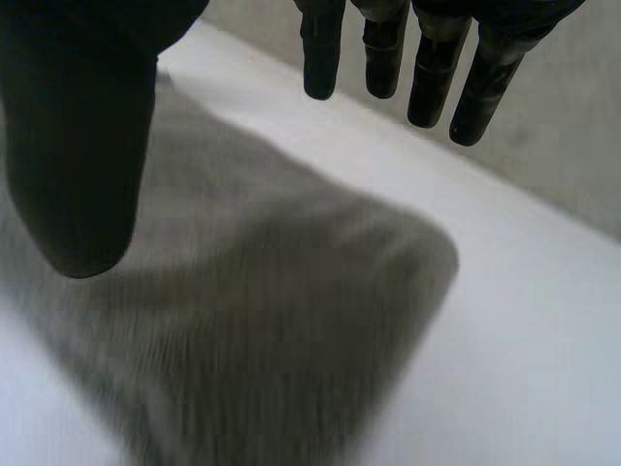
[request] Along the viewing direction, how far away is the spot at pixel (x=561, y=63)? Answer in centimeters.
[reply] 54.3cm.
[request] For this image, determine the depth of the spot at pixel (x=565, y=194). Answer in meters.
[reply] 0.582m.
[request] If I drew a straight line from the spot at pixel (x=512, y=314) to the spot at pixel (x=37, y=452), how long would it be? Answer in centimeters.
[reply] 43.0cm.
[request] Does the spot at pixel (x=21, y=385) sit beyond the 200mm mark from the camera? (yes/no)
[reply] Yes.
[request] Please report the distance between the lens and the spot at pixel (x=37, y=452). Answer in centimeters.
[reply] 23.9cm.
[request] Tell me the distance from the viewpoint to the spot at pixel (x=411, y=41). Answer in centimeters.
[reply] 64.7cm.
